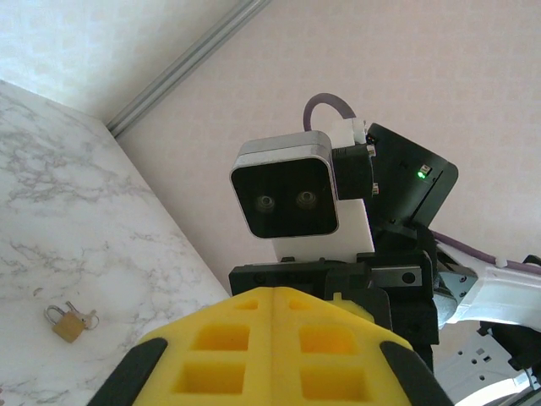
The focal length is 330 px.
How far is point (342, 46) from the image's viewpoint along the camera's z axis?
766mm

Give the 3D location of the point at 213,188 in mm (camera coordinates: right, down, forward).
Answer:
(-136, -33, 804)

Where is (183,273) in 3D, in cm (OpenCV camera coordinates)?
(-16.3, 13.6, 62.4)

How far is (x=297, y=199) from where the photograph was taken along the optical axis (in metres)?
0.139

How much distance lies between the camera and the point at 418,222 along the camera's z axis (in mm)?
231

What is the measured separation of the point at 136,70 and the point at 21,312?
59.6cm

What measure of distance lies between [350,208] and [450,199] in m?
0.668

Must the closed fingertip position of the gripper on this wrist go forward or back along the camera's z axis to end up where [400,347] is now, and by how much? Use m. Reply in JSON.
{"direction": "back", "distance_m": 0.033}

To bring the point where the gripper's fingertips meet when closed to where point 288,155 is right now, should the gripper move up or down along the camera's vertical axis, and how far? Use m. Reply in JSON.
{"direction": "up", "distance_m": 0.048}

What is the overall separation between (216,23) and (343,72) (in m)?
0.323

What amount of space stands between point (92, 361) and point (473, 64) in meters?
0.871

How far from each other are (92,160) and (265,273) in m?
0.586

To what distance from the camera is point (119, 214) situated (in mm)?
578

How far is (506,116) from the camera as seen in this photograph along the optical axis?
2.311 feet

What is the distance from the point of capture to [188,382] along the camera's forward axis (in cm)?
6.0

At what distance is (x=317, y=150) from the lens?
0.128 meters

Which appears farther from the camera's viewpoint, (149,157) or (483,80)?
(149,157)

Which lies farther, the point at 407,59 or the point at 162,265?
the point at 407,59

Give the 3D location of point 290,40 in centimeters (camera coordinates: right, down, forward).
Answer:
(5.0, -38.5, 78.7)

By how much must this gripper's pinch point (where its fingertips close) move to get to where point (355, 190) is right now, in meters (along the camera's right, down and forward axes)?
(0.037, -0.034, 0.049)

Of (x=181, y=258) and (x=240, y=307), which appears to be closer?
(x=240, y=307)

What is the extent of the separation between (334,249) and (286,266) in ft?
0.087

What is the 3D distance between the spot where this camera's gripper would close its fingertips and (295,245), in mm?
80

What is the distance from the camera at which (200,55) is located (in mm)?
802

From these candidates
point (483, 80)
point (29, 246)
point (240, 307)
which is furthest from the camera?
point (483, 80)

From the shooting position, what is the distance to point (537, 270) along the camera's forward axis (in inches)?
13.25

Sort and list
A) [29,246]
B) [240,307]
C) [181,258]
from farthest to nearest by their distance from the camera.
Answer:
[181,258]
[29,246]
[240,307]
